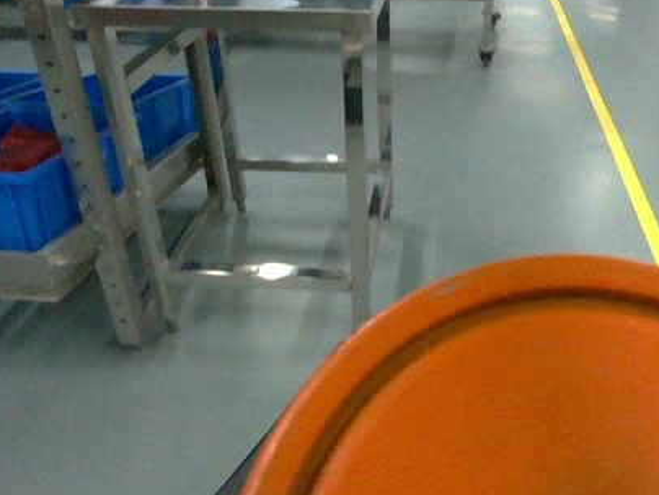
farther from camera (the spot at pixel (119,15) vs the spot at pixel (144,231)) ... The spot at pixel (144,231).
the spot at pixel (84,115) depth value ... 4.2 feet.
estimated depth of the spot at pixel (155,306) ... 5.5 feet.
